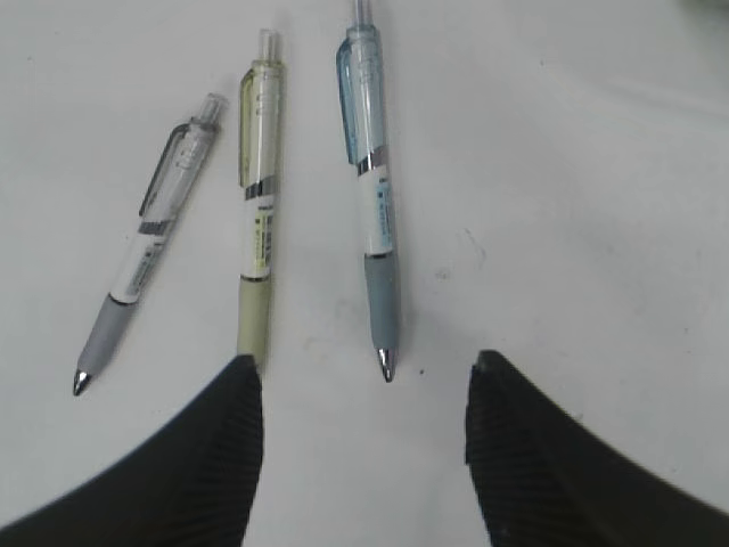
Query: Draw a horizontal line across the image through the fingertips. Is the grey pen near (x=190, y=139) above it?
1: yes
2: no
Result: 1
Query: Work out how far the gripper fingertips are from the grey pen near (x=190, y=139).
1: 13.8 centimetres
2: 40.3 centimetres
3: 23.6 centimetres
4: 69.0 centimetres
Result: 1
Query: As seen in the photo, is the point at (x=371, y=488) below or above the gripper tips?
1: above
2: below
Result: 2
